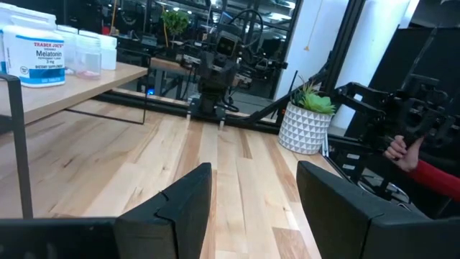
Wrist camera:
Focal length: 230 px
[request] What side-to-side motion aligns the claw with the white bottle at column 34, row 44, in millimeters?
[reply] Best guess: 230 millimeters to the left.
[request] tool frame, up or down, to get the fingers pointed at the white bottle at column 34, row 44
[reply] Move up.
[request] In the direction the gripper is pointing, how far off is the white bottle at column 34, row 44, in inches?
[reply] Around 6.9 inches forward.
